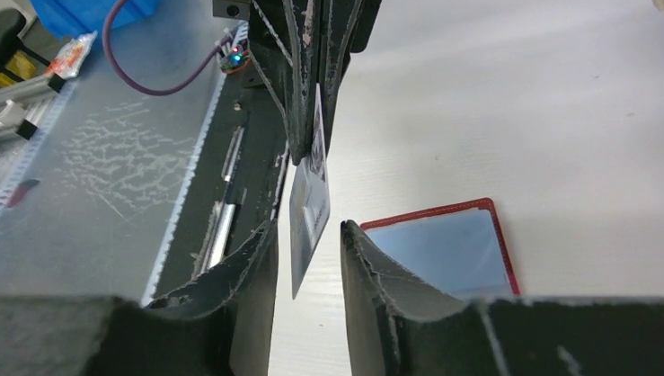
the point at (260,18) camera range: 6.8 inches
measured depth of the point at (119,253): 16.1 inches
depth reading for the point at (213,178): 16.3 inches
